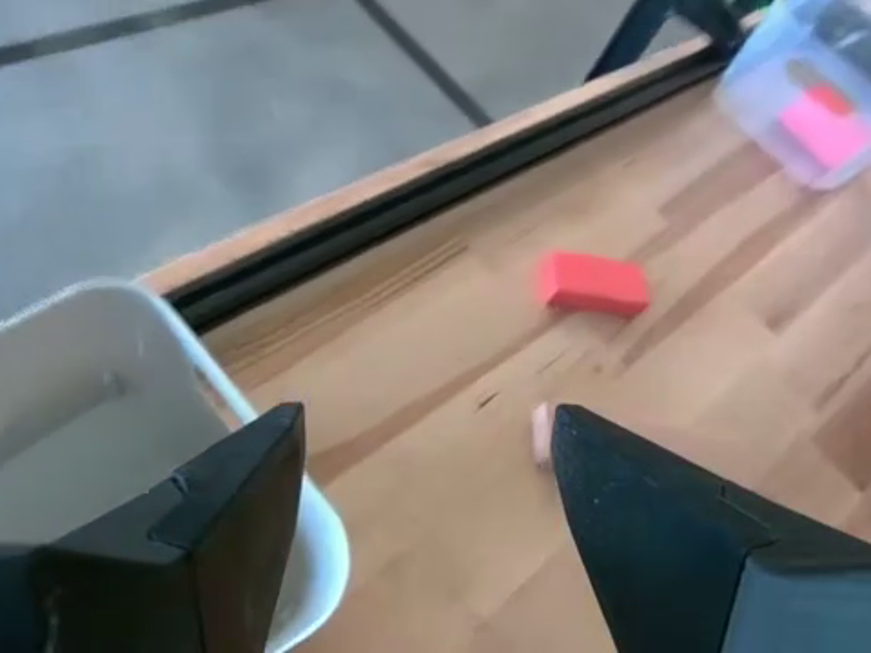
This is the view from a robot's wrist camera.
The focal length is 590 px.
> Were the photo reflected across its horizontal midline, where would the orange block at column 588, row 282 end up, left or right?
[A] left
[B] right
[B]
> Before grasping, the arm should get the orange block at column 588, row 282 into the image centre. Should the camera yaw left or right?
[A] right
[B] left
[A]
